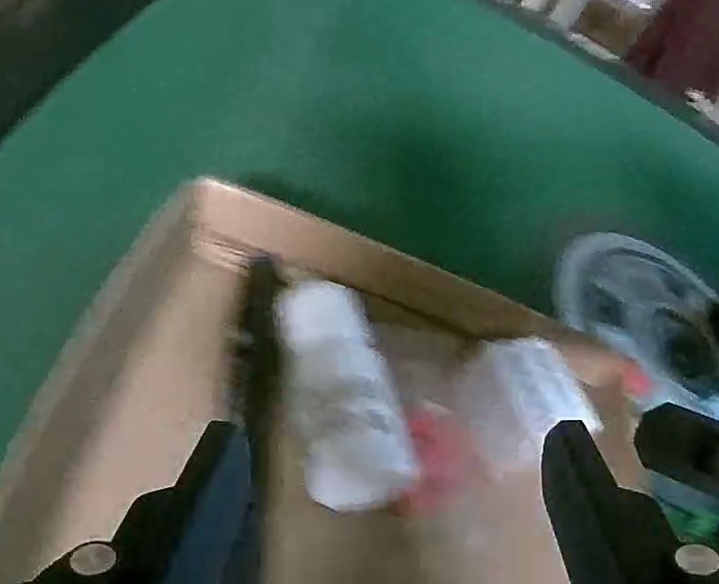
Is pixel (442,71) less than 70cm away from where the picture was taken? yes
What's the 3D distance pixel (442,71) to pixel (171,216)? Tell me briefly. Pixel (442,71) and pixel (171,216) are 28.7cm apart.
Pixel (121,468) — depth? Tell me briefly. The distance from the camera to pixel (121,468) is 18.3cm.
